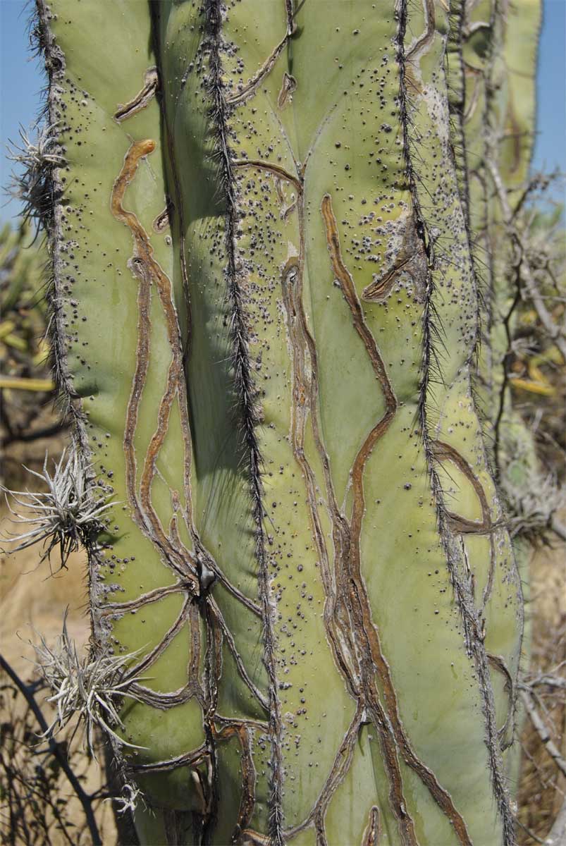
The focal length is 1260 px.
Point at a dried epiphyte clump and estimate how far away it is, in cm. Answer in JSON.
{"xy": [85, 687], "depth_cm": 84.9}
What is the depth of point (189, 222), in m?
0.84
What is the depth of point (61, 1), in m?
0.83
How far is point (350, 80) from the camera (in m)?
0.81
